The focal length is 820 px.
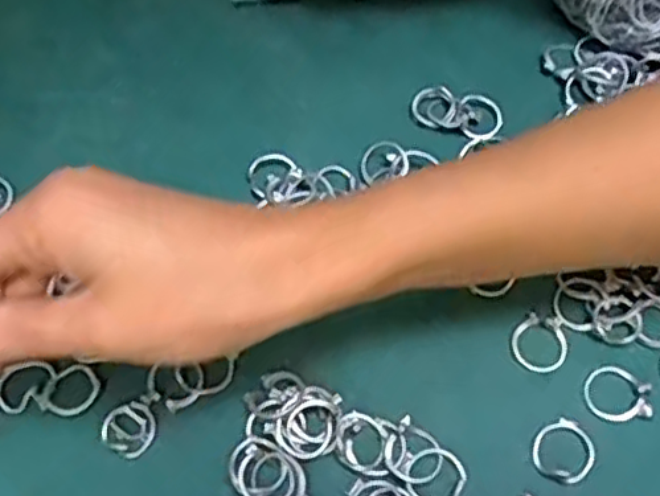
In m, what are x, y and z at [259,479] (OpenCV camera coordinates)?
(-0.025, 0.084, 0.299)

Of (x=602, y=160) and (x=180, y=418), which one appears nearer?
(x=602, y=160)

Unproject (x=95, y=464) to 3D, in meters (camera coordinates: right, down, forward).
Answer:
(-0.087, 0.080, 0.307)

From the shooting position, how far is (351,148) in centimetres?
36.9

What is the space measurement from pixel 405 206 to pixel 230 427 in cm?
11.8

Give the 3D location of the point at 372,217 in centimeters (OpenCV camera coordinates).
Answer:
(1.3, -0.9, 25.1)

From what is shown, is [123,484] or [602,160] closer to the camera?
[602,160]

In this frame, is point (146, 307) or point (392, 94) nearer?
point (146, 307)

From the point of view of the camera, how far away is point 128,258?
0.233m

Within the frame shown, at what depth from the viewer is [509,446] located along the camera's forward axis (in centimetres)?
30.5

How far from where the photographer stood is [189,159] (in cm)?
37.0

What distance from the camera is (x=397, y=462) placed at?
0.300 m

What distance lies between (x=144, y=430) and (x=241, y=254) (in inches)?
4.18

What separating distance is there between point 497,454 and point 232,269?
0.132 m

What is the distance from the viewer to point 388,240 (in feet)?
0.816

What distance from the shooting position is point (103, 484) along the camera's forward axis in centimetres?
30.4

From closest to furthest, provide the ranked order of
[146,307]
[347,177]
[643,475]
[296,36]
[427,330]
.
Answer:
[146,307] → [643,475] → [427,330] → [347,177] → [296,36]

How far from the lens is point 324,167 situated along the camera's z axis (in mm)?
365

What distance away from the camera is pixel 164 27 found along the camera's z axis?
0.410m

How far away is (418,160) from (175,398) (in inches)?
5.63

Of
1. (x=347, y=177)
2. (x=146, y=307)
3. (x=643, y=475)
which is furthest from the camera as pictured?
(x=347, y=177)

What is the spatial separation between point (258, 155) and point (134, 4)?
0.376 ft

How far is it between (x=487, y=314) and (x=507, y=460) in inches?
2.33
